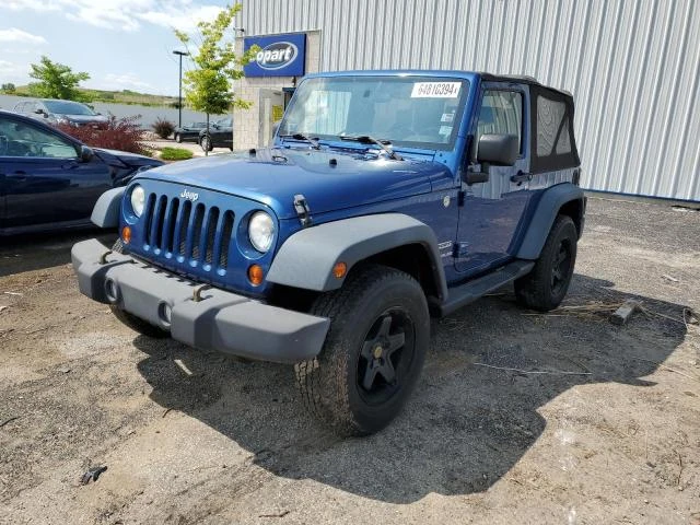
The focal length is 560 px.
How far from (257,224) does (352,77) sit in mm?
1871

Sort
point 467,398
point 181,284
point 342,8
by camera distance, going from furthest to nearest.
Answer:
point 342,8, point 467,398, point 181,284

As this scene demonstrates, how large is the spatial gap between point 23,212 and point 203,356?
325 cm

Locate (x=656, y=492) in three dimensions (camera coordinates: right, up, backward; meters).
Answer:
(1.42, -1.07, -2.58)

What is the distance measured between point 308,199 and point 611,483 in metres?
1.96

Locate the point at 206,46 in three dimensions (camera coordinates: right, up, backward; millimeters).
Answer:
(-3414, 5128, -13195)

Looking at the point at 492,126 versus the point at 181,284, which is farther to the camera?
the point at 492,126

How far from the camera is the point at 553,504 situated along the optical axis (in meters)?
2.45

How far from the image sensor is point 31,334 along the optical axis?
13.0 ft

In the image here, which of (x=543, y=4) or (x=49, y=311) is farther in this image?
(x=543, y=4)

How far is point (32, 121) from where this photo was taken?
581 cm

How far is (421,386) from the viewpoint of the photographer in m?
3.44

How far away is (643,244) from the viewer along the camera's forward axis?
8266 mm

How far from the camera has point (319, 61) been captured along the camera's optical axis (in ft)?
52.7

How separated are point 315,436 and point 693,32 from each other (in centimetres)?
1156

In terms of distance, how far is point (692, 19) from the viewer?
10.6 meters

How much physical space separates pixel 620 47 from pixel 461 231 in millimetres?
10066

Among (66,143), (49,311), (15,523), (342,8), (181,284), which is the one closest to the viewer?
(15,523)

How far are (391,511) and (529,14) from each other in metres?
12.4

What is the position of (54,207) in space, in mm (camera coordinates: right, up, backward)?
(-3123, 583, -5867)

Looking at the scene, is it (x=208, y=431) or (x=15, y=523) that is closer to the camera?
(x=15, y=523)

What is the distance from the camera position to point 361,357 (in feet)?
9.12

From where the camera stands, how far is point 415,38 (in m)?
14.0
